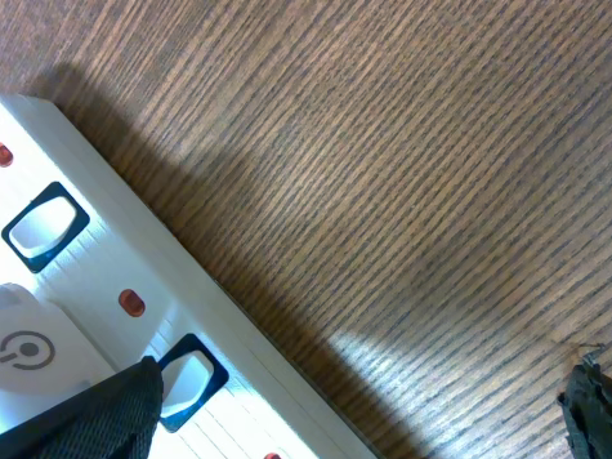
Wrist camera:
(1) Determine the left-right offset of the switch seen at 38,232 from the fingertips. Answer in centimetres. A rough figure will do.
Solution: left: 9
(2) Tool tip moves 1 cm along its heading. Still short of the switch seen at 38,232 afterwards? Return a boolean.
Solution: True
